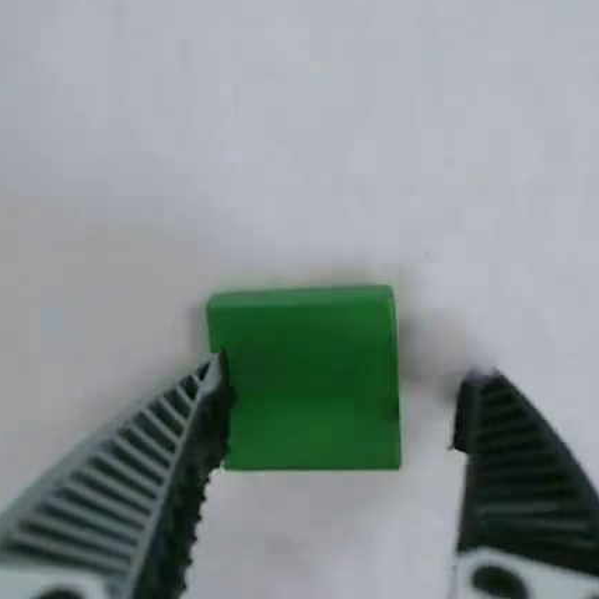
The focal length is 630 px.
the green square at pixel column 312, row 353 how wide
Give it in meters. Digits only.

0.031

